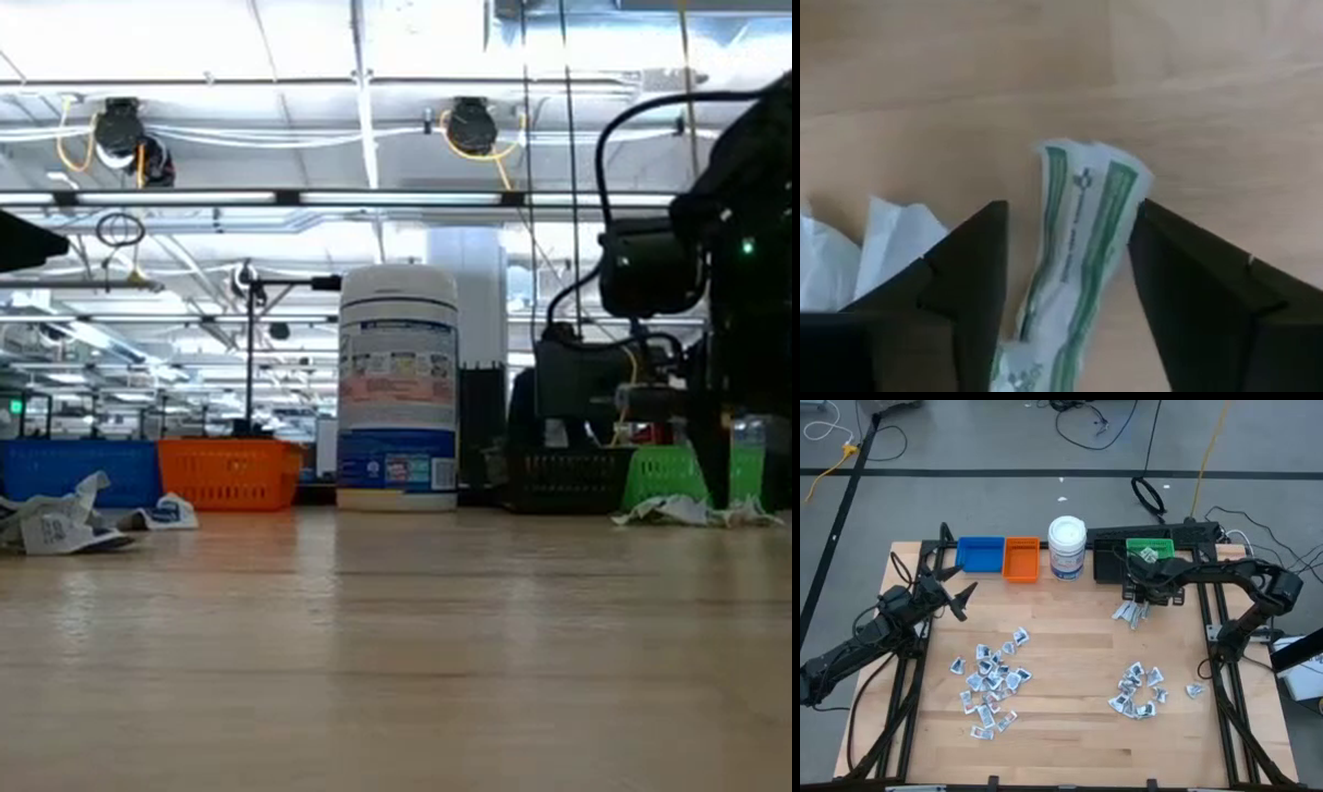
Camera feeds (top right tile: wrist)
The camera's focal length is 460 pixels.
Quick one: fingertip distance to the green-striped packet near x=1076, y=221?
Approximately 0.1in.
